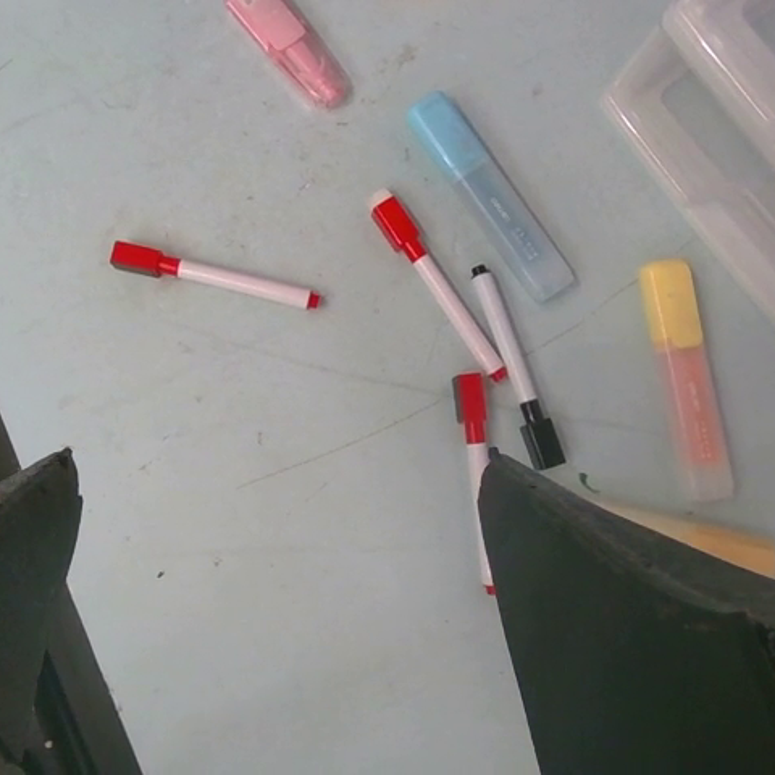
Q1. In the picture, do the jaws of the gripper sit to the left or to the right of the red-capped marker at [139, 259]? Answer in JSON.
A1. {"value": "right"}

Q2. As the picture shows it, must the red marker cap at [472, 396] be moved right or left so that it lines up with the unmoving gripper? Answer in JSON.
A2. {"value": "left"}

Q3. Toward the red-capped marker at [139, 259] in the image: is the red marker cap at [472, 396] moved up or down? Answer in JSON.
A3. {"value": "up"}

